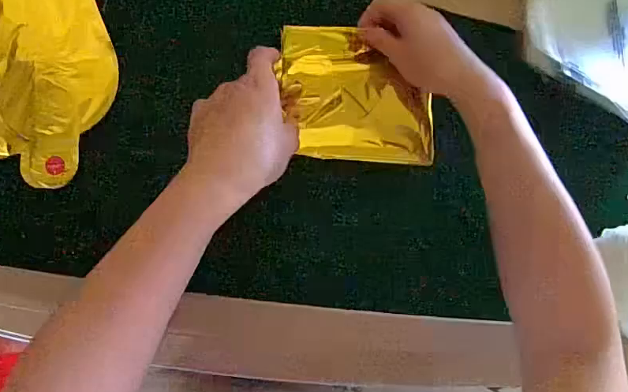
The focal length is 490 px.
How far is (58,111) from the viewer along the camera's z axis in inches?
13.31

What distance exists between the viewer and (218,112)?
0.308 m

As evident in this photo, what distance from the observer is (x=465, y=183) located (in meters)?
0.407

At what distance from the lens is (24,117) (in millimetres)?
334

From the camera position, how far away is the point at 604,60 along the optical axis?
46.9 cm

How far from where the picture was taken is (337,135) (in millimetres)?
386

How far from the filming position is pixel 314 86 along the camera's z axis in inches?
15.35

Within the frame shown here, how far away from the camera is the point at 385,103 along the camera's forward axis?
39.8 cm
